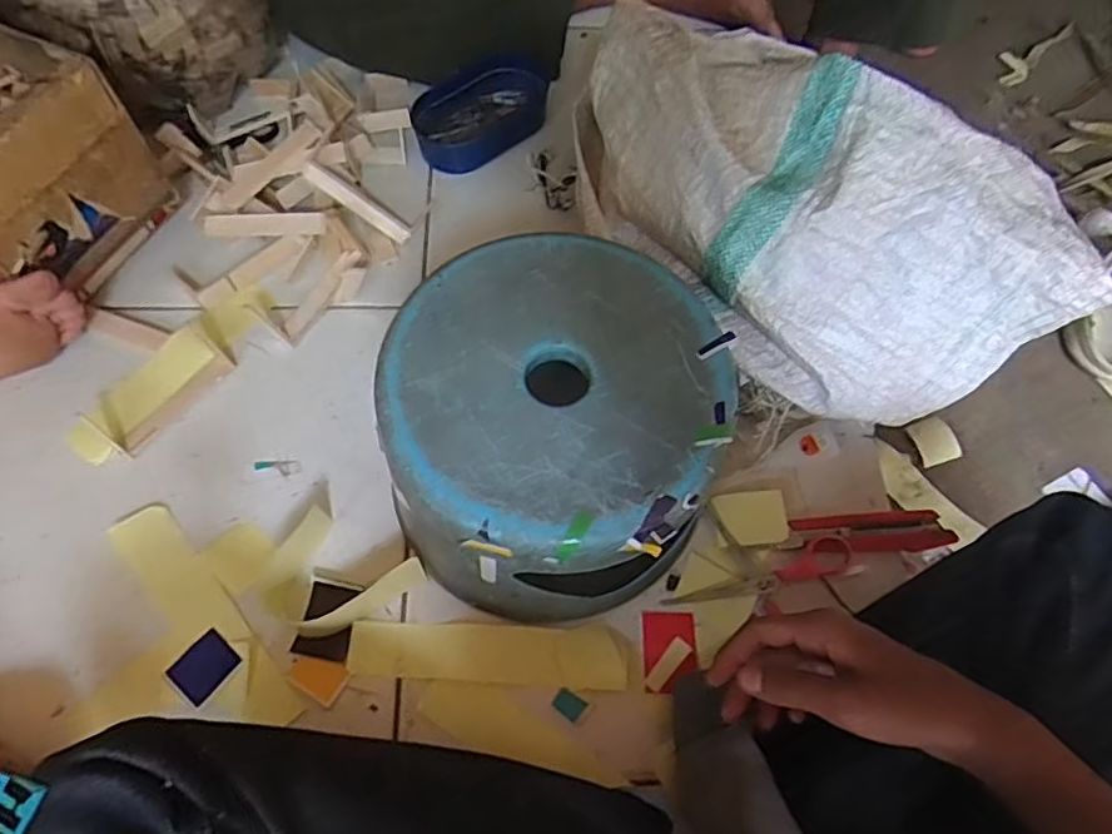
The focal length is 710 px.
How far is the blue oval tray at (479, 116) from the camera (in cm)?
75.1
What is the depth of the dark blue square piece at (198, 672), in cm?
51.9
